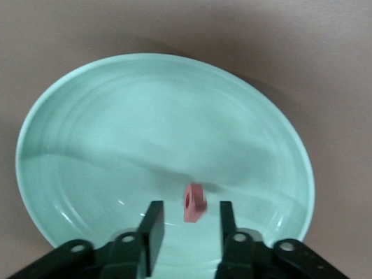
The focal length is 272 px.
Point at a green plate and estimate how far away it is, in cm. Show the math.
Pixel: (87, 125)
Opposite edges: (15, 166), (311, 166)
Size in pixels = 311 - 15 = 296 px
Real size ≈ 18.6 cm
Distance from the camera = focal length × real size / size in pixels = 272 × 18.6 / 296 = 17.1 cm
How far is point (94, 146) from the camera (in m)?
0.190
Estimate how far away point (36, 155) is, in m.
0.177
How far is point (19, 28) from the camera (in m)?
0.169
